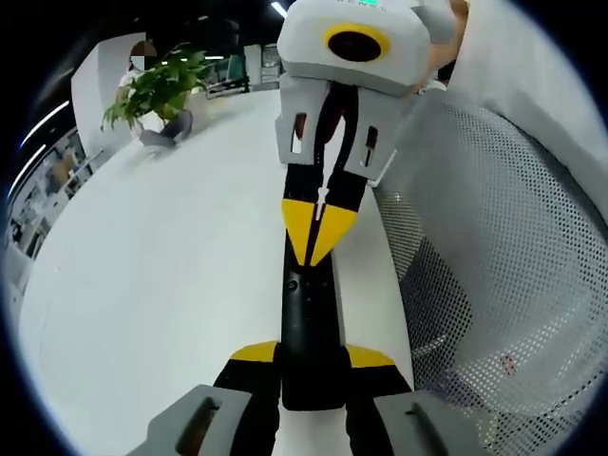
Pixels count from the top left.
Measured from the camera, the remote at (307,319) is 0.13 m away.
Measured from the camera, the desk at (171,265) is 0.16 m away.
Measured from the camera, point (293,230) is 0.14 m away.
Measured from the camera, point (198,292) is 0.15 m away.
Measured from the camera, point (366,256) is 0.17 m away.
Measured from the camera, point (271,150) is 0.32 m away.
